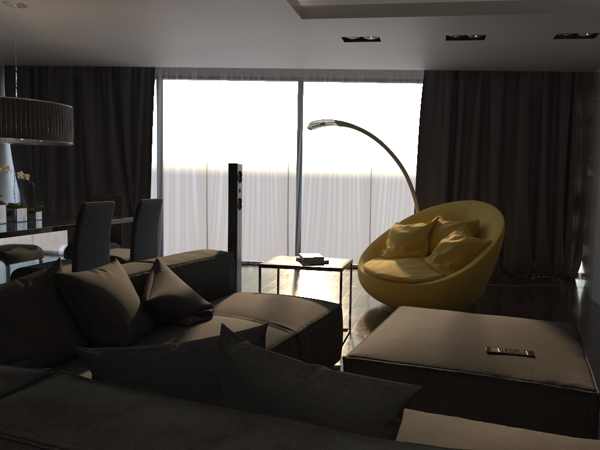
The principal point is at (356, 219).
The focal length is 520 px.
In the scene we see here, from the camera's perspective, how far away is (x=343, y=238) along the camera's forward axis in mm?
6860

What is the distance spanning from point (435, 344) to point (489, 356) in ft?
0.83

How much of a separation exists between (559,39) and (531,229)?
2535 millimetres

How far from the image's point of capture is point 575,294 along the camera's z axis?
5.58m

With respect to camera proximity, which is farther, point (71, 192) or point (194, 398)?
point (71, 192)

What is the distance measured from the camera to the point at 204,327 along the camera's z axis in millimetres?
2432

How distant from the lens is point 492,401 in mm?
2078

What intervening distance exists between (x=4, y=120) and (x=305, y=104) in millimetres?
3543

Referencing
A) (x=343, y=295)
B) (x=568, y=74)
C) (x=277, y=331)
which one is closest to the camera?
(x=277, y=331)

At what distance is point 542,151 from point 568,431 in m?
4.76

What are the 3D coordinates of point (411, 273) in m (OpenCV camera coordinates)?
(0.46, 0.45, 4.35)

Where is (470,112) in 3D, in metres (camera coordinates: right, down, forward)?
(1.40, -1.32, 6.33)

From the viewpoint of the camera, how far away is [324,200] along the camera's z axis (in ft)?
22.4

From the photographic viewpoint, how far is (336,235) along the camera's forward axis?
680 centimetres

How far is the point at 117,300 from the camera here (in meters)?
2.22

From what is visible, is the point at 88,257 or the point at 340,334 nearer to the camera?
the point at 340,334

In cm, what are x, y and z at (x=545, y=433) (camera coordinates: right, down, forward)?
(59, 67, 161)

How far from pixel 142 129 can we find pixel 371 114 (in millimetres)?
2977

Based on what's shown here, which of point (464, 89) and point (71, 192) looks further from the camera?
point (71, 192)

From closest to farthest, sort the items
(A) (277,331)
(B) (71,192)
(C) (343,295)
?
(A) (277,331), (C) (343,295), (B) (71,192)

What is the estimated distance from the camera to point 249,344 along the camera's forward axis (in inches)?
46.8

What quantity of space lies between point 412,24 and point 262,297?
2.69 metres

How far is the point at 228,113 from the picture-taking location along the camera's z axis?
6786 millimetres
